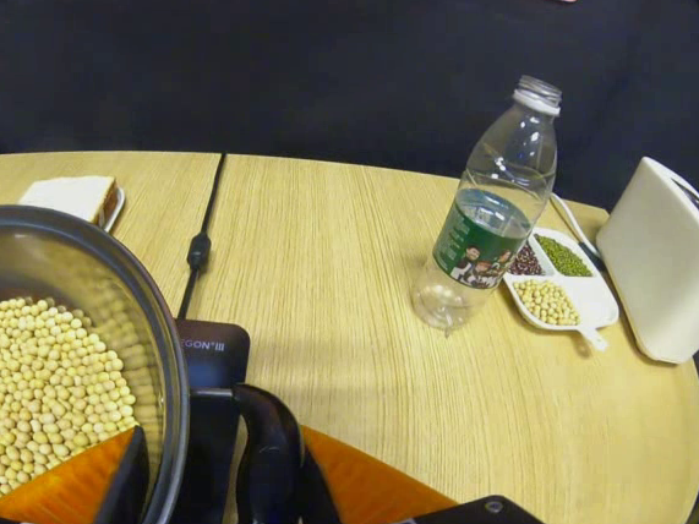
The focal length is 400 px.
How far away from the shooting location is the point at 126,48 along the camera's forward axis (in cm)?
40.7

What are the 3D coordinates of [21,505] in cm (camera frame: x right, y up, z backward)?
(-7.5, -7.1, -5.7)

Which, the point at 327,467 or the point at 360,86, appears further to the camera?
the point at 360,86

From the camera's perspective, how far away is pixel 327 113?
20.27 inches

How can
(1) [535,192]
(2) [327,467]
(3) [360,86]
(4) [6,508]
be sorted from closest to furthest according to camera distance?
(4) [6,508], (2) [327,467], (1) [535,192], (3) [360,86]

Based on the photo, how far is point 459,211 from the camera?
0.846ft

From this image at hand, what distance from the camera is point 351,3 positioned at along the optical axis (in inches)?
16.60

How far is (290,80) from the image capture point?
0.479 metres

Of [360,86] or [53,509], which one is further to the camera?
[360,86]

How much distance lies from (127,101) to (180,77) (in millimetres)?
86

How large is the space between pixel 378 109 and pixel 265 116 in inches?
6.08

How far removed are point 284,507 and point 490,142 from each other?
0.744ft

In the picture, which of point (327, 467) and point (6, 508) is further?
point (327, 467)

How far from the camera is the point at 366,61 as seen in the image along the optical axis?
0.474m

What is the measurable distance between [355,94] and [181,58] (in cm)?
23.1

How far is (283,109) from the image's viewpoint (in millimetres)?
504

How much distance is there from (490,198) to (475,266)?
0.054 m

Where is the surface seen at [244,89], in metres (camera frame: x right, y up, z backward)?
(-0.118, 0.260, -0.479)

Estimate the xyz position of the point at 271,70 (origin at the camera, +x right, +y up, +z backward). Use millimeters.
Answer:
(-78, 282, -466)

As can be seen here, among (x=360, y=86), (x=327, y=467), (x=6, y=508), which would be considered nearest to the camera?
(x=6, y=508)

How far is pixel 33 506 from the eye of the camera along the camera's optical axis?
59 millimetres

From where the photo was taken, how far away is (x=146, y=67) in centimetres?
43.2

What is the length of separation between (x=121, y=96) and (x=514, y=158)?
50.0cm
